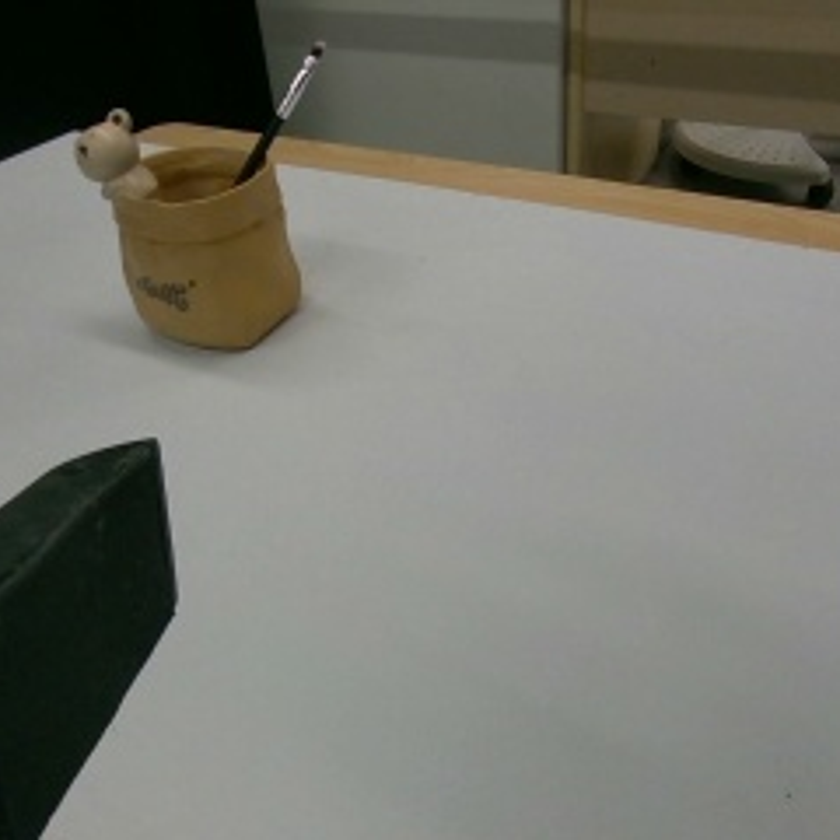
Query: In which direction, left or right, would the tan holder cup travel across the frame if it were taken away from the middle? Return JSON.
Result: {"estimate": "left"}
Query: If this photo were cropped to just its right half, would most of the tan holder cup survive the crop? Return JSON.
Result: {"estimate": "no"}
